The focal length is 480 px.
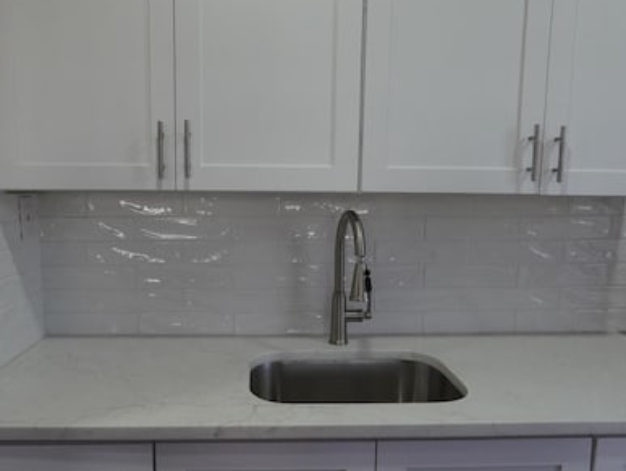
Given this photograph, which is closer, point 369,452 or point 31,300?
point 369,452

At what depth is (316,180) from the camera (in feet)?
3.99

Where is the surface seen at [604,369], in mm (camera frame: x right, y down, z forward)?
(755, 354, 1326)

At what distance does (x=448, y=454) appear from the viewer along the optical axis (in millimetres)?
1008

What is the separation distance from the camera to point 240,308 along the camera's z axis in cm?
151

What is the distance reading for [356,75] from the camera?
1.20 meters

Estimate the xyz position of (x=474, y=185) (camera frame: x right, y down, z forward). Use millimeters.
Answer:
(403, -125, 1267)

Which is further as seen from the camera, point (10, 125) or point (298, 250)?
point (298, 250)

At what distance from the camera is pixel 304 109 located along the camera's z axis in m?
1.20

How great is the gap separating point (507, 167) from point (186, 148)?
807mm

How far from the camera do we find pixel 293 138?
3.94ft

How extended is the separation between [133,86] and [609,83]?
1169mm

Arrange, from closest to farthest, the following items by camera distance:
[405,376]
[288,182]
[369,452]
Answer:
[369,452], [288,182], [405,376]

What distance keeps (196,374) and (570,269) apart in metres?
1.23

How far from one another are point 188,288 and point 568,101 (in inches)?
45.7

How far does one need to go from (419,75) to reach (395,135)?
0.50ft

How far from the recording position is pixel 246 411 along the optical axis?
0.99m

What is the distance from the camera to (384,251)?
1555mm

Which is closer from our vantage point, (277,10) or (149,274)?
(277,10)

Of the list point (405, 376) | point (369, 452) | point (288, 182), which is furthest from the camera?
point (405, 376)

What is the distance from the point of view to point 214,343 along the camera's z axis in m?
1.43

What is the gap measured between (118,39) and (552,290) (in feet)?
4.87

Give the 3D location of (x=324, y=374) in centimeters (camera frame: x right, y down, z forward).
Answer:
(3, 41, 143)
